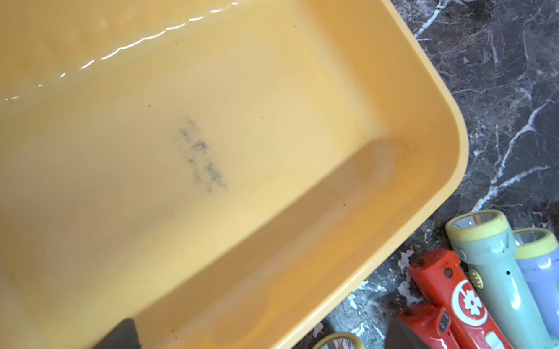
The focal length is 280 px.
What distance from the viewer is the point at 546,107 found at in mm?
358

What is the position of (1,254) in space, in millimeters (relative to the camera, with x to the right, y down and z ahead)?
(-187, 50, 178)

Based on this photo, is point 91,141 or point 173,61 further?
point 173,61

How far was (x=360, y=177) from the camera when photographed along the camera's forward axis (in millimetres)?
263

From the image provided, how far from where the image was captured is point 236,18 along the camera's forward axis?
10.18 inches

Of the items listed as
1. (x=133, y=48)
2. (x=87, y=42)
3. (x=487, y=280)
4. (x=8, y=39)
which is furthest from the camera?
(x=487, y=280)

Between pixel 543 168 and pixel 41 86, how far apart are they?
49.7 cm

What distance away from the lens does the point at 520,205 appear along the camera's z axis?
315mm

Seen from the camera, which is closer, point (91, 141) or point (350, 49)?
point (91, 141)

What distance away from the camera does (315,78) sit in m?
0.271

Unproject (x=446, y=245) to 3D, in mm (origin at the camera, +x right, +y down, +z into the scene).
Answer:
(158, 63, 280)

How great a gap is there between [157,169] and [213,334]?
12.0cm

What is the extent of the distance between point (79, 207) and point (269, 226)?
5.55 inches

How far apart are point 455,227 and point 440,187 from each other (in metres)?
0.085

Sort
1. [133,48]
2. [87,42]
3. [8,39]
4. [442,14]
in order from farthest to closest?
[442,14] → [133,48] → [87,42] → [8,39]

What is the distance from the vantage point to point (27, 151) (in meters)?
0.192

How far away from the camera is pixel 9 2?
0.155 m

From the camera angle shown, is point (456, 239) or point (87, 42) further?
point (456, 239)

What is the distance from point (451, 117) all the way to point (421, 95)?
28 mm

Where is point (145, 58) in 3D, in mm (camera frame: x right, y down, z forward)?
(-112, -91, 228)

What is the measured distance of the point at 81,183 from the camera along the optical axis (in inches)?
7.79

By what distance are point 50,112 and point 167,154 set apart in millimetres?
89

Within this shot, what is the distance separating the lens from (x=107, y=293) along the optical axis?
7.49 inches
